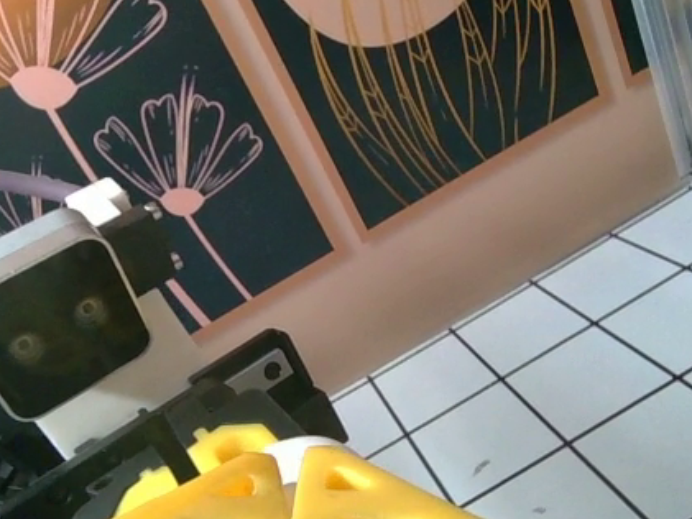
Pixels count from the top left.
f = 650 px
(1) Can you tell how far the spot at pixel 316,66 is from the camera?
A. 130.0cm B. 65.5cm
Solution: B
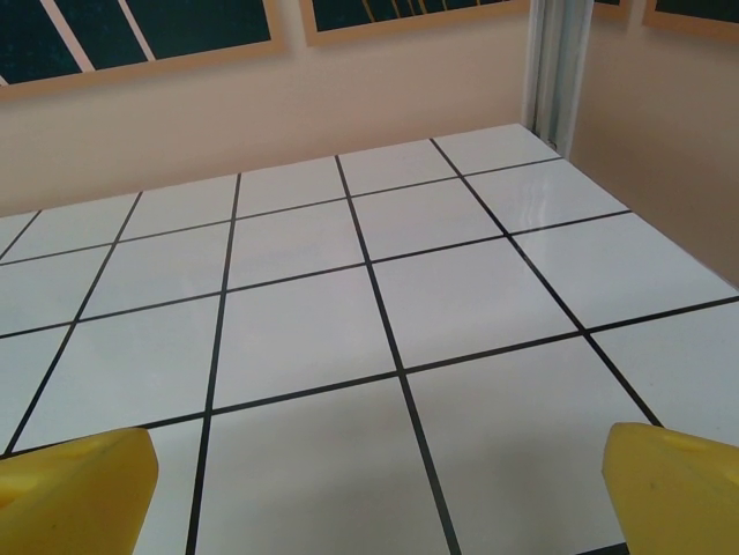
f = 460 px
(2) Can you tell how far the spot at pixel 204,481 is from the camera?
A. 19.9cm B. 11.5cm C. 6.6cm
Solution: A
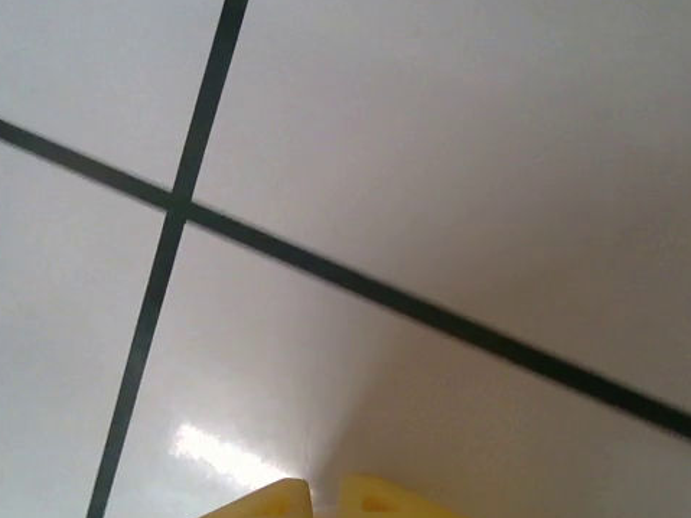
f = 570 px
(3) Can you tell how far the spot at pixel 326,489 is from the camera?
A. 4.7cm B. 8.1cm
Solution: B
